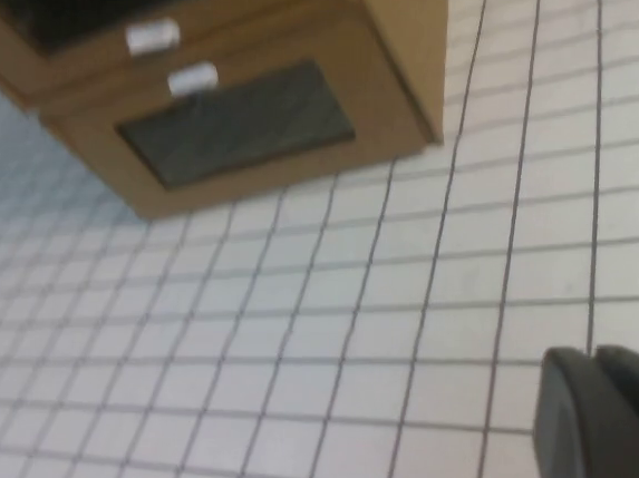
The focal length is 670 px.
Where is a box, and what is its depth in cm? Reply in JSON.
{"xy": [323, 86], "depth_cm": 46.3}
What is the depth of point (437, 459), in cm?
35.5
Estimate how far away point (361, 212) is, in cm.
49.9
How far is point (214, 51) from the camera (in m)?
0.455
